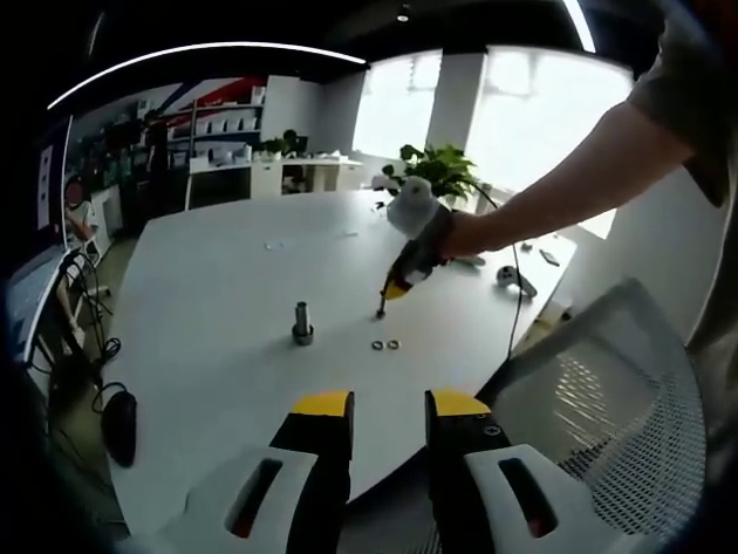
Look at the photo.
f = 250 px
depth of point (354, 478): 7.9 inches
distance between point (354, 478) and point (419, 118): 152.3 inches
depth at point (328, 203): 44.0 inches
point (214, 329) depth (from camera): 14.1 inches
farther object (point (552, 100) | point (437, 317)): Point (552, 100)
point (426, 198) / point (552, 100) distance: 107.7 inches
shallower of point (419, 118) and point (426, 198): Point (426, 198)
